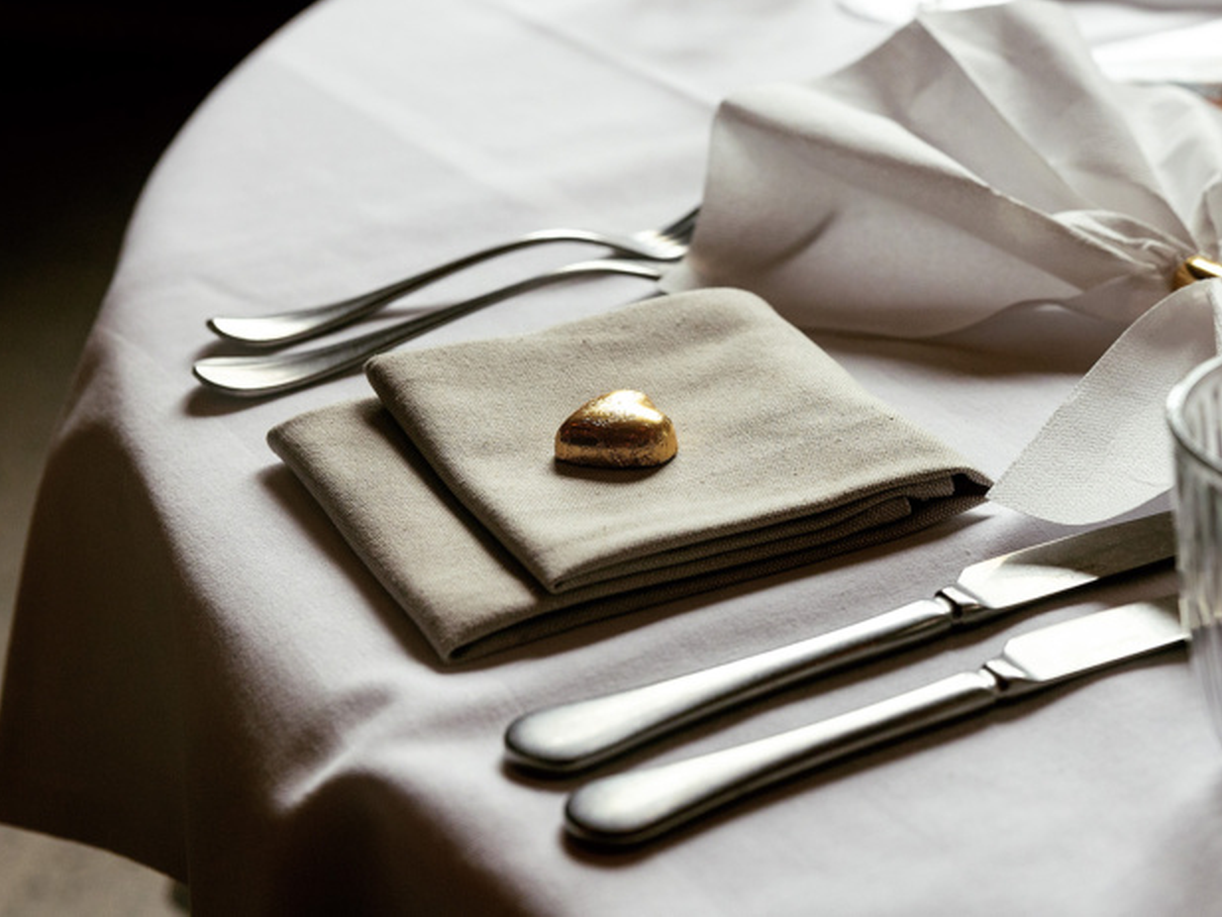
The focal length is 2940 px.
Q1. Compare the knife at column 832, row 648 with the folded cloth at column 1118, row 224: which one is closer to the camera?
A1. The knife.

